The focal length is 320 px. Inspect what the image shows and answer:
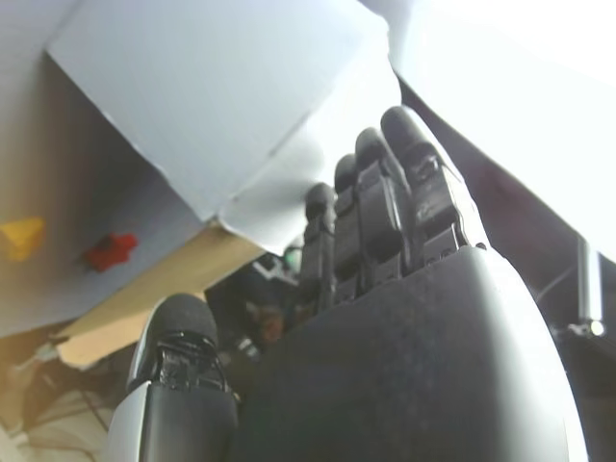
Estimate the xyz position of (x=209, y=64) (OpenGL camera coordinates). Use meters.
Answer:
(-0.066, 0.099, -0.172)

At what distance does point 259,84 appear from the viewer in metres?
0.167

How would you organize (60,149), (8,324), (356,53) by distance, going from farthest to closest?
(8,324) → (60,149) → (356,53)

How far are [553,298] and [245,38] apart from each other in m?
0.525

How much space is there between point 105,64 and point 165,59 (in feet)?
0.135

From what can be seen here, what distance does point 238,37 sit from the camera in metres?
0.170

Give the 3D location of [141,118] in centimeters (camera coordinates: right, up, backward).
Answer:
(-10.8, 7.2, -18.0)

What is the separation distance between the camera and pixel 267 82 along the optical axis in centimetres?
16.6

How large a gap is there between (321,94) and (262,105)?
32 millimetres

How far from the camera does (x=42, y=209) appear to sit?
289 millimetres

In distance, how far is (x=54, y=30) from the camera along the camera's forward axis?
19.4 centimetres

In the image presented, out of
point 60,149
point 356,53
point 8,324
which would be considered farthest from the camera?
point 8,324

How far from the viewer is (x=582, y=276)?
43.9 cm

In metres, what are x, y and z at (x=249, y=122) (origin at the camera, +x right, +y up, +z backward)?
(-0.042, 0.065, -0.167)

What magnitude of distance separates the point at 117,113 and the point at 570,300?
56.7 centimetres

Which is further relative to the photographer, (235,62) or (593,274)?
(593,274)

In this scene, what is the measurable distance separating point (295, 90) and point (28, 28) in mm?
174

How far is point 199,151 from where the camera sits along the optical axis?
17.3cm

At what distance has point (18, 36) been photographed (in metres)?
0.183

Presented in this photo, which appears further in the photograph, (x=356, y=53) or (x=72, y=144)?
(x=72, y=144)

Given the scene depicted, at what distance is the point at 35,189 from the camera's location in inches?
10.54

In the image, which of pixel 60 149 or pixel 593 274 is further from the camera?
pixel 593 274

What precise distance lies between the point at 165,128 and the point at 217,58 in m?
0.048
